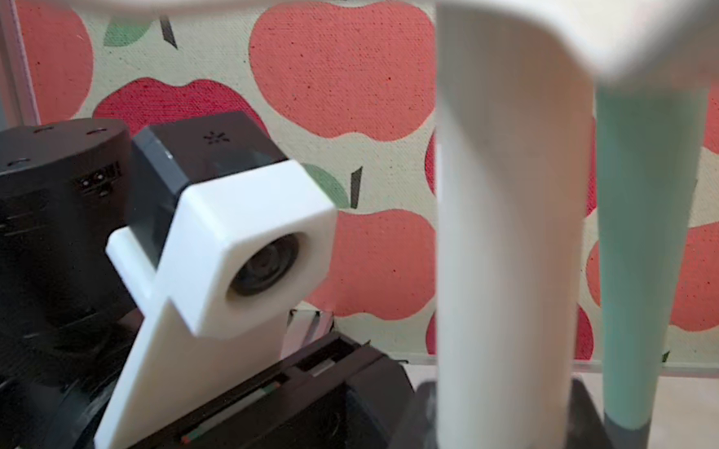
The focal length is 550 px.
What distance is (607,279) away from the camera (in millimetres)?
97

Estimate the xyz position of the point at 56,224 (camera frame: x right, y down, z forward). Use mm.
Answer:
(-85, -3, 189)

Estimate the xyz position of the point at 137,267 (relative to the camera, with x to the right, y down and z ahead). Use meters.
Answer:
(-0.048, 0.007, 0.145)

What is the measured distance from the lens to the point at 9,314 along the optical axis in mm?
185

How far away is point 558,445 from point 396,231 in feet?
1.713

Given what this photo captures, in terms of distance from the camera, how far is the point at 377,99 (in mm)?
537

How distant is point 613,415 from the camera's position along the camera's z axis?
4.31 inches

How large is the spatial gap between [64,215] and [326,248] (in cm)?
9.6

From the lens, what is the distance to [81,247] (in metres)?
0.193

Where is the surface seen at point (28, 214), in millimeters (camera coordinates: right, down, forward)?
(-91, -6, 186)

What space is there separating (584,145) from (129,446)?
142mm

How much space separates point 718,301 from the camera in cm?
55.5

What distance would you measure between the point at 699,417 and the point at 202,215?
529 millimetres

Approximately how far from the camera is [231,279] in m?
0.123

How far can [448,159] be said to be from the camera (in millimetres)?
67

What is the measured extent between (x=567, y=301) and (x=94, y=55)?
610 millimetres

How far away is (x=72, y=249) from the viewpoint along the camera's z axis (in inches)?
7.56

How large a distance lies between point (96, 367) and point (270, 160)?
100 millimetres
